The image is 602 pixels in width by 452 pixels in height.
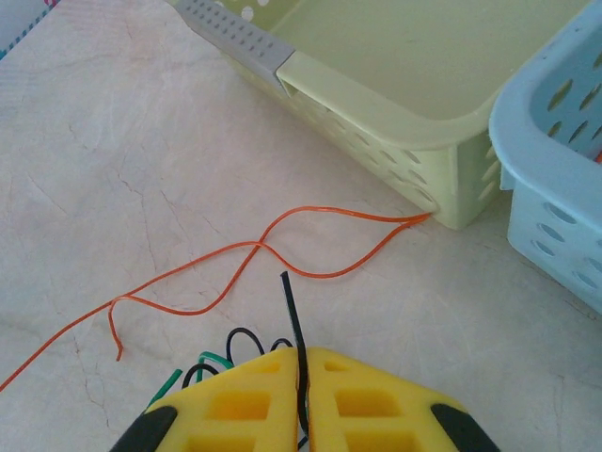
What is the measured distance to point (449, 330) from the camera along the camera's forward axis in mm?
145

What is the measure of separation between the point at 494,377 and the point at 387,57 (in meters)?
0.17

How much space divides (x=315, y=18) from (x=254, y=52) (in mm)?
146

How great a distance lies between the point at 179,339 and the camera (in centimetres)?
19.2

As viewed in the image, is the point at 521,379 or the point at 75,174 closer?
the point at 521,379

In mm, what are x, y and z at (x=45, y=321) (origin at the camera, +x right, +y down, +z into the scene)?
(-163, 61, 237)

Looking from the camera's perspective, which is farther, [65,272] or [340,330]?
[65,272]

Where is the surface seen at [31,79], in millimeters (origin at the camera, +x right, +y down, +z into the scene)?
(-281, -156, 388)

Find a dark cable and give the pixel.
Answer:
(293, 315)

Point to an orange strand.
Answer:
[268,247]

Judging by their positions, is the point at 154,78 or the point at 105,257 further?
the point at 154,78

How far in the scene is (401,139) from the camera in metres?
0.09

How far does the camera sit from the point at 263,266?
0.19 m

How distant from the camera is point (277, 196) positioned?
0.665 feet

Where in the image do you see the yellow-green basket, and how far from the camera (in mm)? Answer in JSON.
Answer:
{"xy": [376, 118], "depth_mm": 95}

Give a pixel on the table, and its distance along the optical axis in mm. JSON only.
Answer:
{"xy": [113, 141], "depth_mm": 285}

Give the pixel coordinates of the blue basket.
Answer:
(555, 217)

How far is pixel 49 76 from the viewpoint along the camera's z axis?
1.228 feet

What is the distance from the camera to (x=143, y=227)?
0.771 feet

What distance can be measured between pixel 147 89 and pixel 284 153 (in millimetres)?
154

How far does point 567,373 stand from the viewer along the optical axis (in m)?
0.12

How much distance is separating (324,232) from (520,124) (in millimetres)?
114
